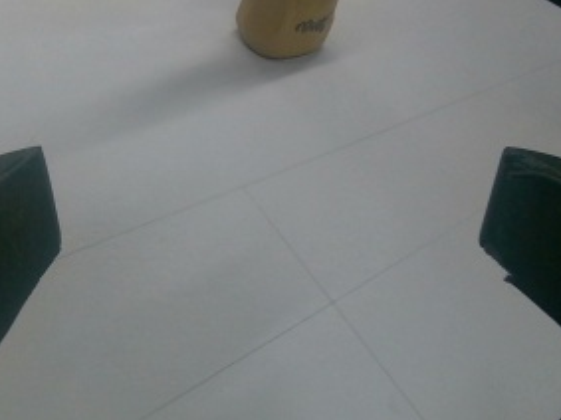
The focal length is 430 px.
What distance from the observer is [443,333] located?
248 millimetres

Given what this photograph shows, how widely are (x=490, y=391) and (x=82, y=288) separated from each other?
0.713 ft

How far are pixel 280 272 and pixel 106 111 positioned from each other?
0.549ft

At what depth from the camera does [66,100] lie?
290mm

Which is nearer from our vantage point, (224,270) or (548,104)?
(224,270)

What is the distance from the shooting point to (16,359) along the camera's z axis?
0.606 feet

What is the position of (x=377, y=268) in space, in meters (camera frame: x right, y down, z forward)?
(0.058, 0.035, 0.265)

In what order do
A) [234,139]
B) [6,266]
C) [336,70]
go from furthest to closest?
[336,70]
[234,139]
[6,266]

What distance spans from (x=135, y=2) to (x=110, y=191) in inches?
8.98

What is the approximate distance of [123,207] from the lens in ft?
0.813

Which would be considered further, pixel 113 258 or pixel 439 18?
pixel 439 18

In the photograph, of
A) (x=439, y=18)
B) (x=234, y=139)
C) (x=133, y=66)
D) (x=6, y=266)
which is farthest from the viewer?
(x=439, y=18)

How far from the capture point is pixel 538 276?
0.080 m

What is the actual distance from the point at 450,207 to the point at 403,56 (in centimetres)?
18.7

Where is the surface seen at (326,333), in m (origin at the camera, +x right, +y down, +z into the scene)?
(0.023, 0.065, 0.231)

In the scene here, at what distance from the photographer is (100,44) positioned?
337 millimetres

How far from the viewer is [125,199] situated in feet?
0.826

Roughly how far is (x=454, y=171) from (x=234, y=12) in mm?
251

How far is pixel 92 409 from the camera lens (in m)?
0.181

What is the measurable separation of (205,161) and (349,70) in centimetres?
17.9

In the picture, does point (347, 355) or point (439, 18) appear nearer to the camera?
point (347, 355)

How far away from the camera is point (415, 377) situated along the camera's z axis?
22.8 centimetres

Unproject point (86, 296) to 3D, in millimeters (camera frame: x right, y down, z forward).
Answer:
(-98, 44, 210)
